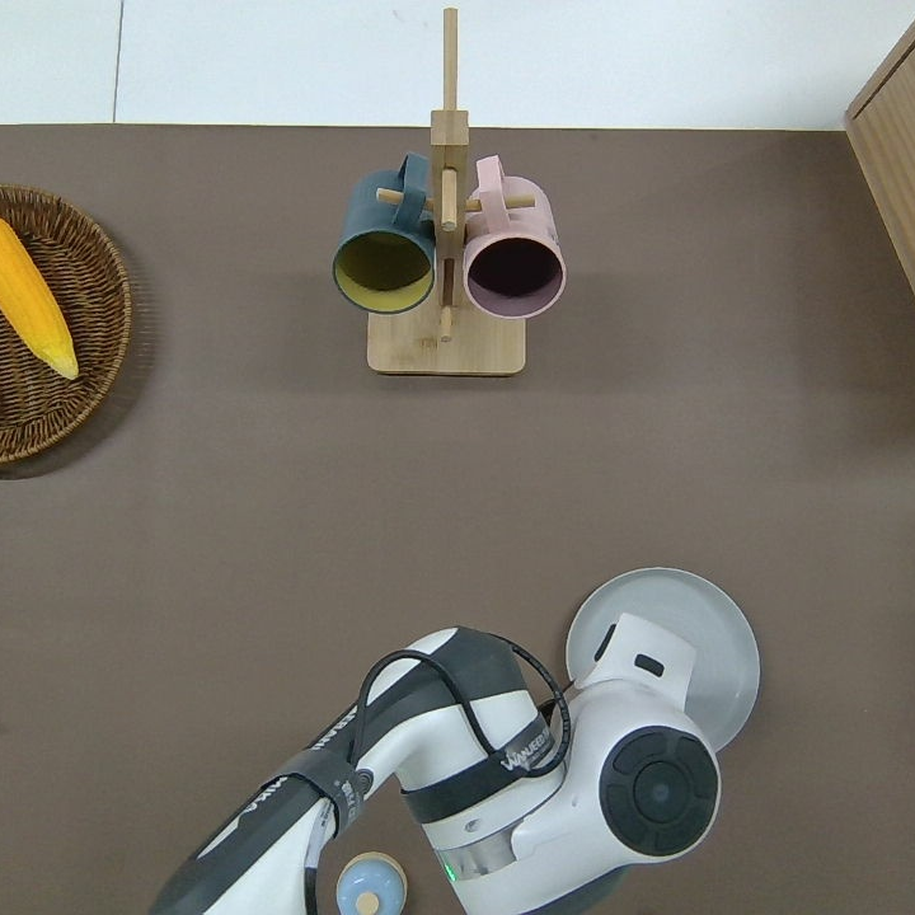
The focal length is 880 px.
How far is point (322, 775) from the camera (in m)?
0.46
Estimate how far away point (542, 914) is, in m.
0.51
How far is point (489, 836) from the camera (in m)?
0.51
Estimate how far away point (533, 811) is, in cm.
51.3
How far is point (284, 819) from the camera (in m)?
0.44
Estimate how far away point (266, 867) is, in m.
0.42
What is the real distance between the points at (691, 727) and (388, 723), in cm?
17.4
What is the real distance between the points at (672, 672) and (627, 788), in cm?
16.9
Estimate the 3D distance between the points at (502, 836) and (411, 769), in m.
0.07
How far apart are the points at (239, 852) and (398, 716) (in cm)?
11.3
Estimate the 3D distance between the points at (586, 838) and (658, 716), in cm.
7.8
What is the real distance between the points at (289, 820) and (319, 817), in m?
0.02
